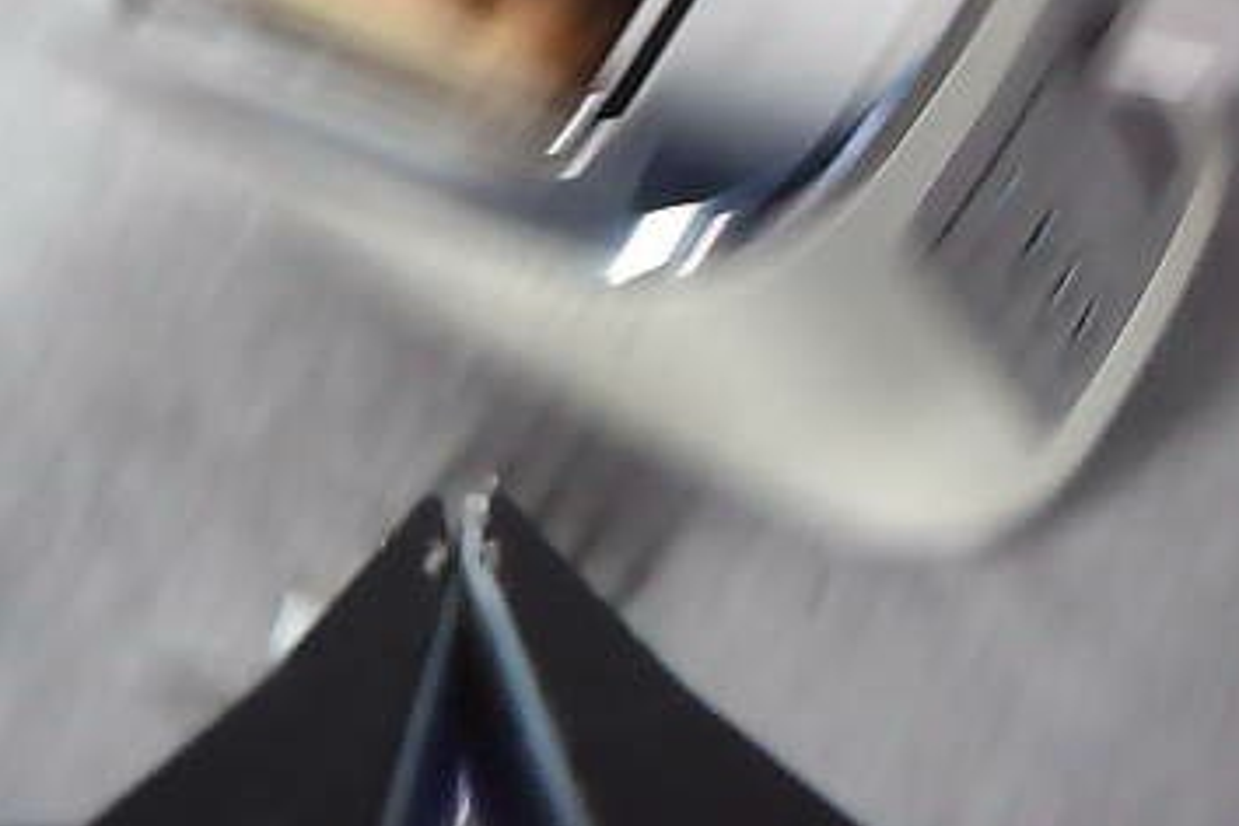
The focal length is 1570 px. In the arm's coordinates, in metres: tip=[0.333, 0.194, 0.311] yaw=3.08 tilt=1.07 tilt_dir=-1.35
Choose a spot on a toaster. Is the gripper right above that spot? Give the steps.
Toaster: pixel (852, 236)
Going straight down, the gripper lands: below the picture
Gap right in the picture ≈ 0.013 m
Gap up in the picture ≈ 0.114 m
Picture right, in the arm's axes = (cos(yaw), sin(yaw)) = (cos(3.08), sin(3.08)) = (-0.998, 0.062)
Picture up, in the arm's axes = (-sin(yaw), cos(yaw)) = (-0.062, -0.998)
Move = gap right × picture right + gap up × picture up = 0.013 × (-0.998, 0.062) + 0.114 × (-0.062, -0.998) = (-0.020, -0.113) m
Target = tip + move = (0.333, 0.194) + (-0.020, -0.113) = (0.313, 0.081) m
Distance to move = √((-0.020)² + (-0.113)²) = 0.115 m
Lined up (within 0.02 m)? 0.115 ≥ 0.02, so no
